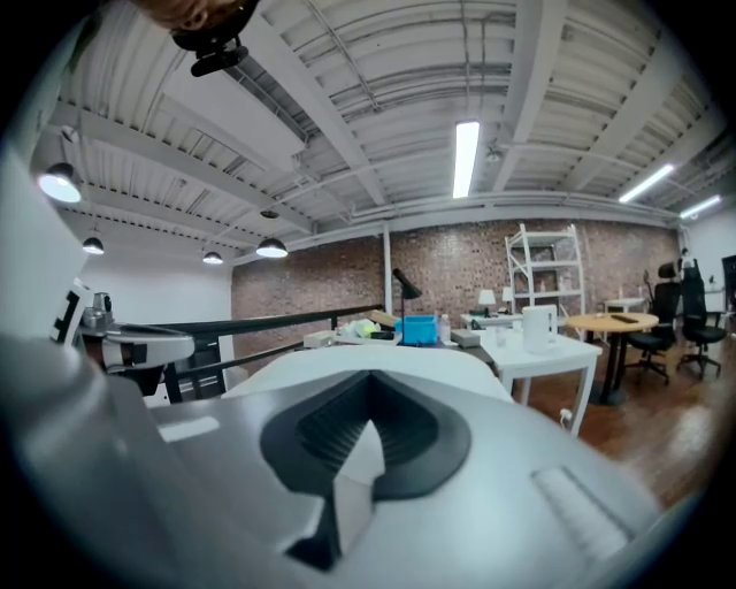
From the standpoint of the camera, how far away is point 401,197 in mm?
3017

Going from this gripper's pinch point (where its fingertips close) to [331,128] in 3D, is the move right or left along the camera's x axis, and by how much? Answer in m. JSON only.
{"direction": "left", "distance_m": 0.368}

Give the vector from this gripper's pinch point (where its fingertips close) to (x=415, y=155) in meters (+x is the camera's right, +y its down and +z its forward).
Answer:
(0.508, -1.490, 1.495)

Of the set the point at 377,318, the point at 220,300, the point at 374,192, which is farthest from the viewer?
the point at 220,300

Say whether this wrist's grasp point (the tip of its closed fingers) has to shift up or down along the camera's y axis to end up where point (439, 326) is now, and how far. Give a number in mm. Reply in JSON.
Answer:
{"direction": "down", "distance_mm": 228}

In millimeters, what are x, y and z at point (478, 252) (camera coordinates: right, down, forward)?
(1875, -593, 2670)

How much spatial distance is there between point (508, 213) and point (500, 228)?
33.4cm

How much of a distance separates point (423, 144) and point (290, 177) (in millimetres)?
2010

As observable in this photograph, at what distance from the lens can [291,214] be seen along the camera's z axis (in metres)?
3.29

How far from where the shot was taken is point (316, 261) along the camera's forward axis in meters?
3.93

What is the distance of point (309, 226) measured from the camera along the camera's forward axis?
12.650ft

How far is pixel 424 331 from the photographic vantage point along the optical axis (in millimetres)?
1155

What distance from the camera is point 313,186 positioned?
2075 millimetres

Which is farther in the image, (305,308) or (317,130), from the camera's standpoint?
(305,308)

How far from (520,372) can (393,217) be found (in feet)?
10.57

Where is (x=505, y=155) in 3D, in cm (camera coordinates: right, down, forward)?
(160.6, -155.6, 143.8)

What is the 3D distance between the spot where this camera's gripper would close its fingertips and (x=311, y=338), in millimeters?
1152

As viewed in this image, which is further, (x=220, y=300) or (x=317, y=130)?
(x=220, y=300)

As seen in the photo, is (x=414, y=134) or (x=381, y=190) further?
(x=381, y=190)

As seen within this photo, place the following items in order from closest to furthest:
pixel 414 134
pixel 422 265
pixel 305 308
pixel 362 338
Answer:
pixel 362 338, pixel 414 134, pixel 422 265, pixel 305 308

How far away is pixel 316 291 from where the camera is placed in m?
3.86

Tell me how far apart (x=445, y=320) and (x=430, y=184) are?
8.229ft

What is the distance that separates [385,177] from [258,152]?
6.057 ft

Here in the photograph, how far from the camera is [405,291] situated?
103.9 cm

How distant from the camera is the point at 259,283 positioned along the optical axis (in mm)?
4743

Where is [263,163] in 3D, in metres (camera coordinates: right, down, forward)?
(-1.281, -1.487, 1.638)

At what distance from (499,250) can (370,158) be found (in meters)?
2.53
